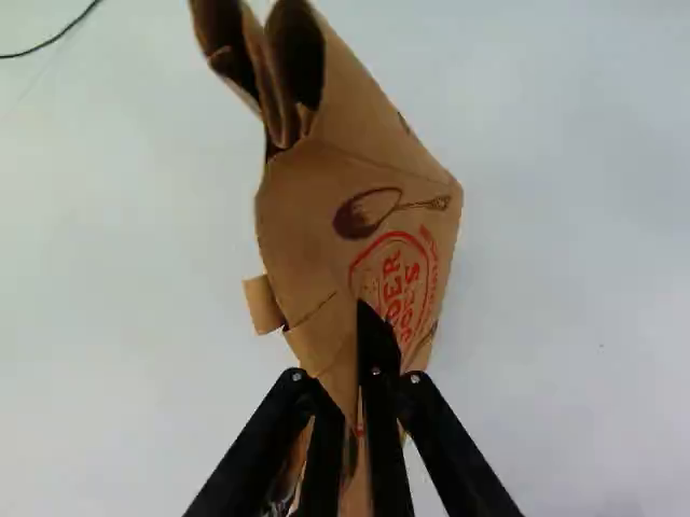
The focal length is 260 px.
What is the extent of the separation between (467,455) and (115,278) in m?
0.83

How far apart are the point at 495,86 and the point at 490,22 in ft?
0.59

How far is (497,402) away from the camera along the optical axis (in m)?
0.49

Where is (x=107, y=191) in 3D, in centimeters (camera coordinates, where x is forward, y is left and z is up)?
(66.9, 65.3, 20.6)

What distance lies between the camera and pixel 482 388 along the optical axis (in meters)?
0.50

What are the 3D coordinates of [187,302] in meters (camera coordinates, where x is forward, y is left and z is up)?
(0.599, 0.391, -0.078)

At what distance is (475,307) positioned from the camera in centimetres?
51.9

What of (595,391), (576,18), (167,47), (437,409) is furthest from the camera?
(167,47)

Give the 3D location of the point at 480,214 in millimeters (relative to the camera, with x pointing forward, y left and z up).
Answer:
(542, -269, 115)

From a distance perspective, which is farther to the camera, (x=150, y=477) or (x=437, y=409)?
(x=150, y=477)

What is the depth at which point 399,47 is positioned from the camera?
2.021 feet

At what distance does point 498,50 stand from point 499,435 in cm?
84.2

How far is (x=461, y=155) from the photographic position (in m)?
0.56

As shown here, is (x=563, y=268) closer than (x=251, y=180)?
Yes

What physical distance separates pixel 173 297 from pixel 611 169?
1021 mm

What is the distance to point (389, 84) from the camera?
1.985 feet

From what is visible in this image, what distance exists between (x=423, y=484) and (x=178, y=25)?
1311mm

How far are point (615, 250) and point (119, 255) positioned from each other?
3.709 feet

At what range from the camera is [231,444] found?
545 mm

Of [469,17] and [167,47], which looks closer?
[469,17]

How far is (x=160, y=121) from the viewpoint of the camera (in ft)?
2.22

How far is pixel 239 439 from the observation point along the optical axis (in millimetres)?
94

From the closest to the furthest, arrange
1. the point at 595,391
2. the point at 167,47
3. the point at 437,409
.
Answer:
the point at 437,409 < the point at 595,391 < the point at 167,47
